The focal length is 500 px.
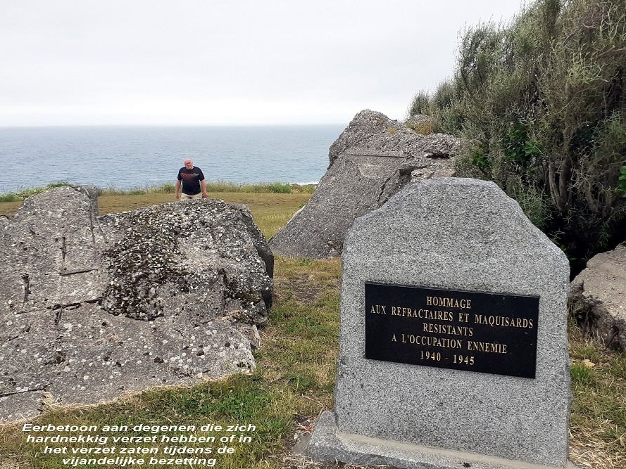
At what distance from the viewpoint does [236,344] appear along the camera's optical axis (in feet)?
18.1

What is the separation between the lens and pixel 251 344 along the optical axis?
572 cm

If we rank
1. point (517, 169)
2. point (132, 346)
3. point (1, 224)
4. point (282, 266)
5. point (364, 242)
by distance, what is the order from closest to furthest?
point (364, 242) < point (132, 346) < point (1, 224) < point (517, 169) < point (282, 266)

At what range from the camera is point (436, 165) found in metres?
10.7

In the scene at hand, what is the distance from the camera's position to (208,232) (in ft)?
21.9

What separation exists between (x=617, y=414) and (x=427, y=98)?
2009cm

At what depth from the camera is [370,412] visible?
12.9 feet

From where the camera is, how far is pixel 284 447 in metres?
3.98

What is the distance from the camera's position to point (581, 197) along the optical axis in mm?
7029

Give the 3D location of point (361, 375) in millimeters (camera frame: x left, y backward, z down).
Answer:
(-377, -3899, 1101)

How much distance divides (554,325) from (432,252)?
945 millimetres

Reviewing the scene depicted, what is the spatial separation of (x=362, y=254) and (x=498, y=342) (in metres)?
1.14

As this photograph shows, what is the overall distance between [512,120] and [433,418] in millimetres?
5270

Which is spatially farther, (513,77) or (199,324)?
(513,77)

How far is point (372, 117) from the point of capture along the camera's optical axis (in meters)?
13.5

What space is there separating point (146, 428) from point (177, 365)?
92 cm

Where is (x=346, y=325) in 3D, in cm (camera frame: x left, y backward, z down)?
(-25, -387, 71)

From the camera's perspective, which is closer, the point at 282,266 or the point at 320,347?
the point at 320,347

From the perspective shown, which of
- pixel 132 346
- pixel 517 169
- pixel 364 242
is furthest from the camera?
pixel 517 169

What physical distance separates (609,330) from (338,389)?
3497 millimetres

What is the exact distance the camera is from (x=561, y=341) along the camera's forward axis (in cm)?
345

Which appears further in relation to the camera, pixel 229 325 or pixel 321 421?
pixel 229 325

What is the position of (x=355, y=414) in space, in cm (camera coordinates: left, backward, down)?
(-33, -395, 142)
